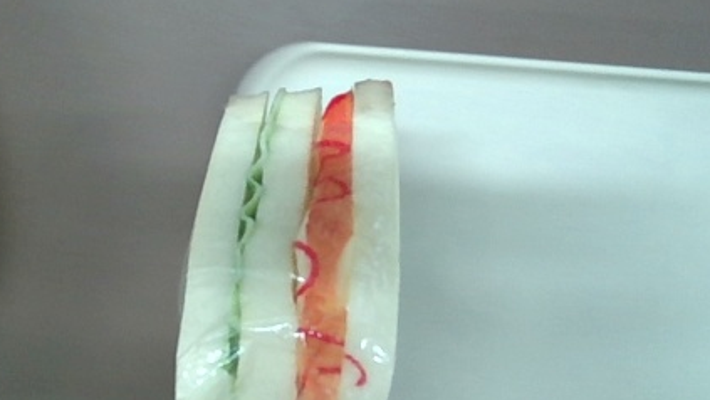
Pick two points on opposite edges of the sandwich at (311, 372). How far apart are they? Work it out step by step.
Real size ~ 4.3 cm
Opposite edges: (176, 366), (391, 377)
Size in pixels = sqrt((391 - 176)**2 + (377 - 366)**2) = 215 px
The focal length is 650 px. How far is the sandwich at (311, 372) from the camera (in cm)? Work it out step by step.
Distance = focal length * real size / size in pixels = 650 * 4.3 / 215 = 13.0 cm
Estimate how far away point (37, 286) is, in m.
0.311
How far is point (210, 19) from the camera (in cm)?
27.6
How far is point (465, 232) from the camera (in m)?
0.298
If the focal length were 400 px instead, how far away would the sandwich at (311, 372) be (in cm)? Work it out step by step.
Distance = focal length * real size / size in pixels = 400 * 4.3 / 215 = 8.0 cm
